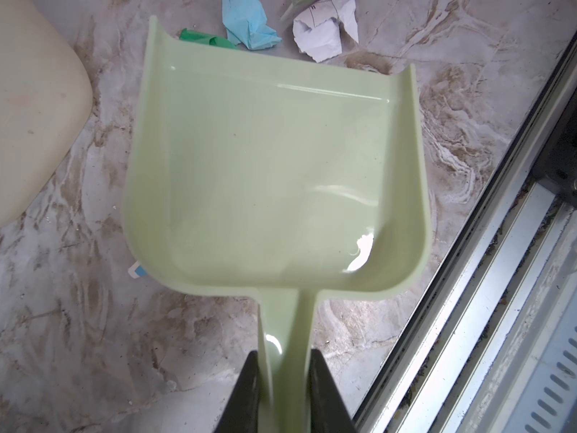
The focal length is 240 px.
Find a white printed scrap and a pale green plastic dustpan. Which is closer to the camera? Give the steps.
White printed scrap: pixel (316, 23), depth ≈ 24.1 cm
Pale green plastic dustpan: pixel (275, 208), depth ≈ 11.9 cm
Compare the depths: 11.9 < 24.1
Answer: pale green plastic dustpan
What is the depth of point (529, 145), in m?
0.227
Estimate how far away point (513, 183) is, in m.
0.224
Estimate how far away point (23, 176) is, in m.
0.194
